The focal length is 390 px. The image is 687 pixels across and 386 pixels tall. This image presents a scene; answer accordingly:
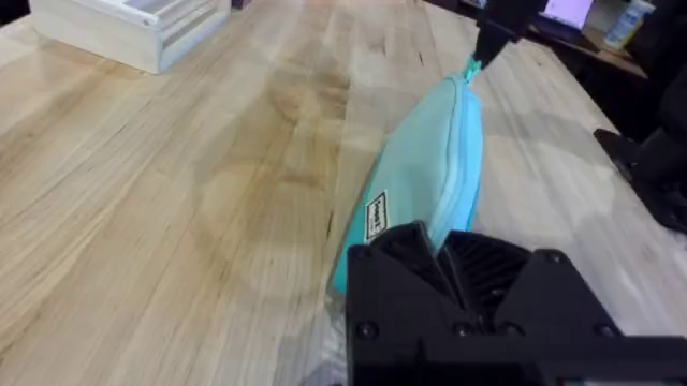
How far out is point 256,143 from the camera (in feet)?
1.098

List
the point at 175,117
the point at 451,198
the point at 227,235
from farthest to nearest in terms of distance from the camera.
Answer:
the point at 175,117, the point at 227,235, the point at 451,198

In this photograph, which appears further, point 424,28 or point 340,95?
point 424,28

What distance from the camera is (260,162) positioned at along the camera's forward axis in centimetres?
32.0

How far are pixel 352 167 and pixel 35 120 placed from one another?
0.241 meters

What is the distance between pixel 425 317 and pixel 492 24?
25.9cm

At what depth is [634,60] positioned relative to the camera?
1.626 metres

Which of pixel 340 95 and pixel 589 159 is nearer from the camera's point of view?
pixel 340 95

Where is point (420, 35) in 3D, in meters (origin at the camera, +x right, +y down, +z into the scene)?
(0.136, -0.275, 0.666)

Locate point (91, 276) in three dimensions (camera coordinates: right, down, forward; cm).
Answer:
(-13.7, 4.4, 21.6)

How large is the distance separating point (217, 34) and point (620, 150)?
1.859ft

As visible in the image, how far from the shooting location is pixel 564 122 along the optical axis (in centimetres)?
58.9

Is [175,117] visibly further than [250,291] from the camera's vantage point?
Yes

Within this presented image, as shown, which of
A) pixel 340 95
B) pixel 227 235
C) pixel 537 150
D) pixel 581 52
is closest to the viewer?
pixel 227 235

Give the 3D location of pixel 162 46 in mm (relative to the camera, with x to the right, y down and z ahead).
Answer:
(-163, -138, 358)

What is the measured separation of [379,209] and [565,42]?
1661 millimetres

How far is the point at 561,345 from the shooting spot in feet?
0.301

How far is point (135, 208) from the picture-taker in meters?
0.254

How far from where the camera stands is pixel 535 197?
41.1 centimetres

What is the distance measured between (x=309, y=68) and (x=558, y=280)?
15.85 inches

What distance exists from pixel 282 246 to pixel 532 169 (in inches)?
13.01

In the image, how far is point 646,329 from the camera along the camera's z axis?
1.024 ft

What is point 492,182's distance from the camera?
1.330 ft
